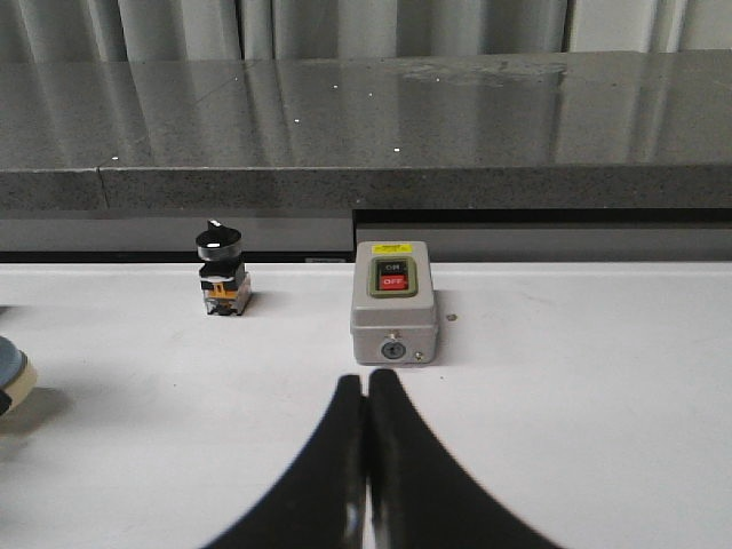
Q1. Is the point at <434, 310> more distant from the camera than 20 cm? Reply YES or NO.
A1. YES

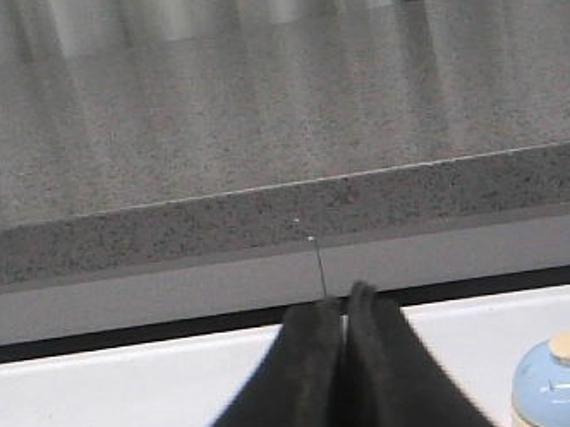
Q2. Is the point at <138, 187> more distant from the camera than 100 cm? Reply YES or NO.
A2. NO

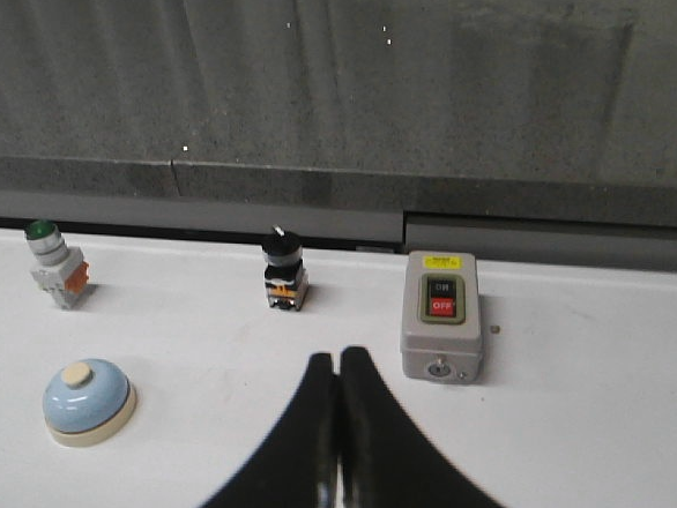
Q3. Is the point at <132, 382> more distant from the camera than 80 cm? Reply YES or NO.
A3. NO

